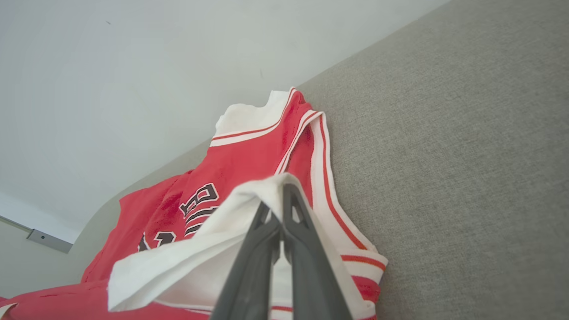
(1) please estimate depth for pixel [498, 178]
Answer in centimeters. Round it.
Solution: 14 cm
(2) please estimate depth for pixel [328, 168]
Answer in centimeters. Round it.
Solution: 22 cm
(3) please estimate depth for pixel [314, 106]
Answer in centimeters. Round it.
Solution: 31 cm
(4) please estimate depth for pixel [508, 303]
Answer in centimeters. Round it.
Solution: 10 cm
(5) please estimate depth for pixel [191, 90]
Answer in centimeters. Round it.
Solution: 59 cm
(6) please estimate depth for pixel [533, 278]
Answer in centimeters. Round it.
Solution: 10 cm
